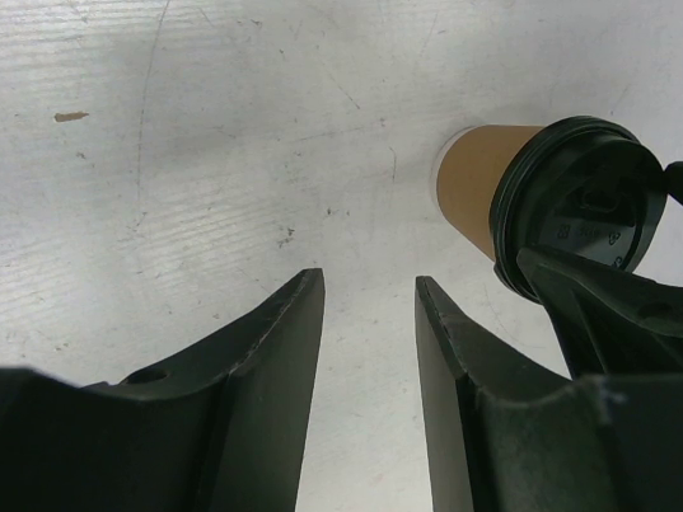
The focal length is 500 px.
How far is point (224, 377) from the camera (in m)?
0.072
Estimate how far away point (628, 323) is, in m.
0.152
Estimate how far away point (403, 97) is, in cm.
27.4
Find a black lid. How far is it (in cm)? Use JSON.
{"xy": [583, 192], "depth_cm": 21.3}
